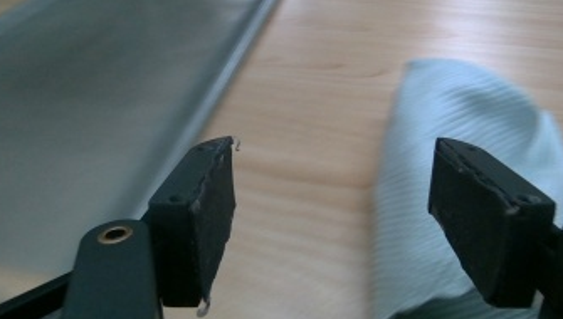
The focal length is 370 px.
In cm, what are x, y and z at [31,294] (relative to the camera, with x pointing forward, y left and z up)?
(6.7, 4.3, -2.3)

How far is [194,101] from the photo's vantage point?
0.836 ft

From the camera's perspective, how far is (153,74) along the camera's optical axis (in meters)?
0.283

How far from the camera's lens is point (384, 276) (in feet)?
0.502

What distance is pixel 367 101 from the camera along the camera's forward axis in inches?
9.27

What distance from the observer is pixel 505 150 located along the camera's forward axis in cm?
16.3

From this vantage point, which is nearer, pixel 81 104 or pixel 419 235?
pixel 419 235

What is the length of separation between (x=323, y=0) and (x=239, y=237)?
0.851 feet

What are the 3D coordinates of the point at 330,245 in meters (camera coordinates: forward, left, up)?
(0.170, -0.023, -0.040)

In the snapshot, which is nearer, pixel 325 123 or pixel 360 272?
pixel 360 272

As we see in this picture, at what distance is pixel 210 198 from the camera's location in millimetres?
80

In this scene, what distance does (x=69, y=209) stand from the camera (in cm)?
20.2

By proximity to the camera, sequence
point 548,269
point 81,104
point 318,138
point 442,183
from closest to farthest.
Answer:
point 548,269 < point 442,183 < point 318,138 < point 81,104

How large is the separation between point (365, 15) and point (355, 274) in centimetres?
24.0

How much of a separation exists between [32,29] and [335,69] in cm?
30.0

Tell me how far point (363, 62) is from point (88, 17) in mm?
279

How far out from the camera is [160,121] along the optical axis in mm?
244

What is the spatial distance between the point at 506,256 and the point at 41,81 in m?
0.332

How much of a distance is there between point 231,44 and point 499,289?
27.7 centimetres

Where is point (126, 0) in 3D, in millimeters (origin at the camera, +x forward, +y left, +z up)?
(384, 161, 167)

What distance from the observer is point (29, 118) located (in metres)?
0.262

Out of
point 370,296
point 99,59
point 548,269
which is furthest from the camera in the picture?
point 99,59

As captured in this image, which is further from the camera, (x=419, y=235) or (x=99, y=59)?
(x=99, y=59)
